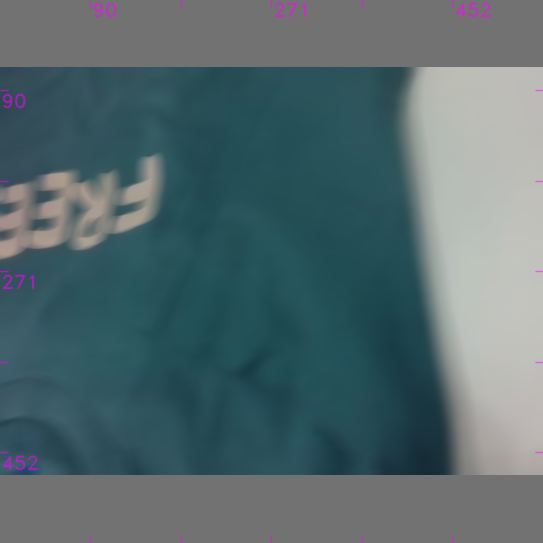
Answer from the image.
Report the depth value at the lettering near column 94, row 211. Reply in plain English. It's roughly 31.6 cm from the lens.
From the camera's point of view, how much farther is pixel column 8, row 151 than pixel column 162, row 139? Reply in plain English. Roughly 6.8 cm farther from the camera.
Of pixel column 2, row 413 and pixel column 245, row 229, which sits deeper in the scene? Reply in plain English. Pixel column 2, row 413 is the more distant one.
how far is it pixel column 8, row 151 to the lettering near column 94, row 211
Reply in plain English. The distance is about 10.8 cm.
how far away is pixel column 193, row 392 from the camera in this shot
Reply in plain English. Close to 25.5 cm.
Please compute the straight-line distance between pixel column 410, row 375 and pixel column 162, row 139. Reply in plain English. About 19.4 cm apart.
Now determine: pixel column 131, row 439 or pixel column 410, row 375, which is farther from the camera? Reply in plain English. It would be pixel column 131, row 439.
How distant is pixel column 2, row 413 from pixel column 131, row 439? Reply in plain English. Approximately 10.5 cm.
